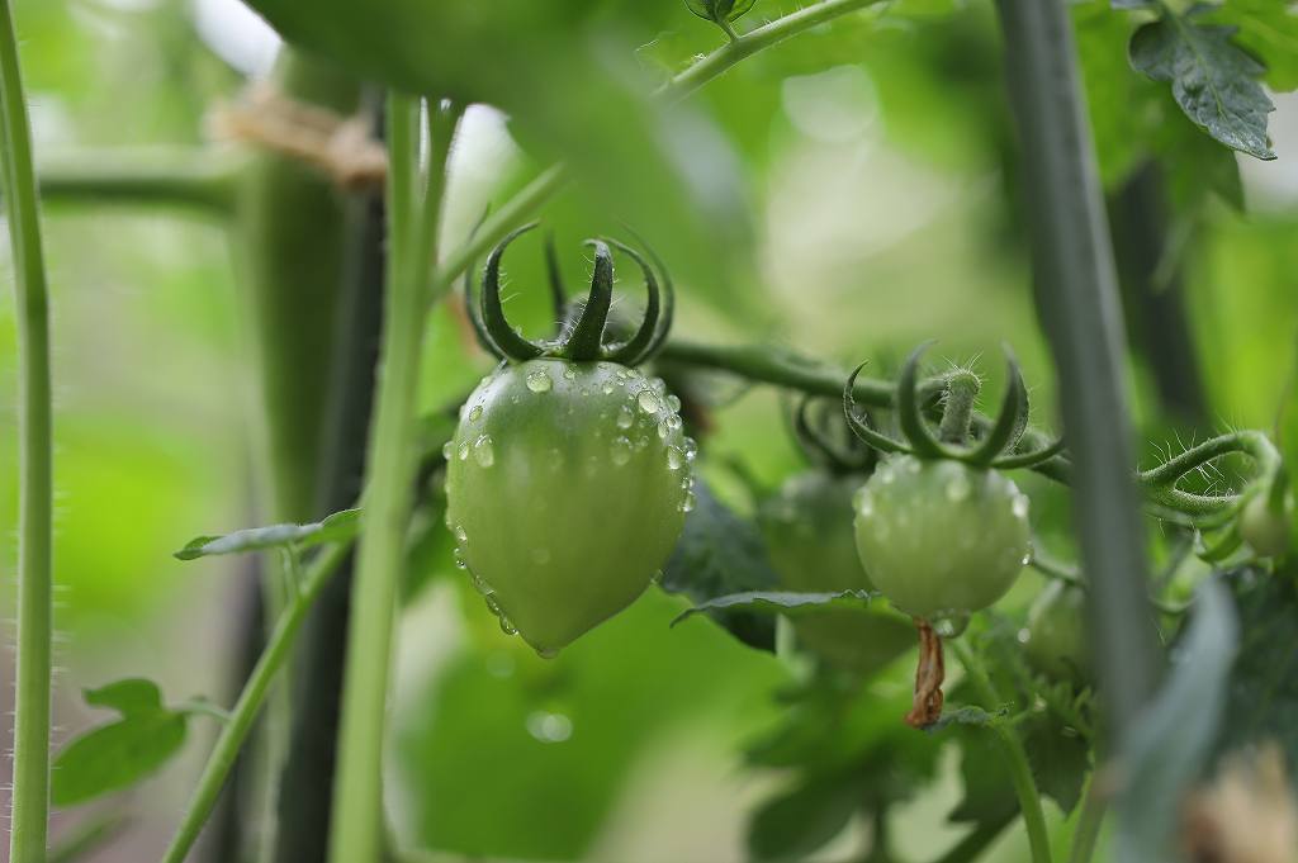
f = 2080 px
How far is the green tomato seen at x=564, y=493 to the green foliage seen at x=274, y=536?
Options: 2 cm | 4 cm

4 cm

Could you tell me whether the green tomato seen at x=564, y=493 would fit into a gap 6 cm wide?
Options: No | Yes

Yes

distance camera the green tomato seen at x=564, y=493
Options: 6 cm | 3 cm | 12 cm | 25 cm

25 cm

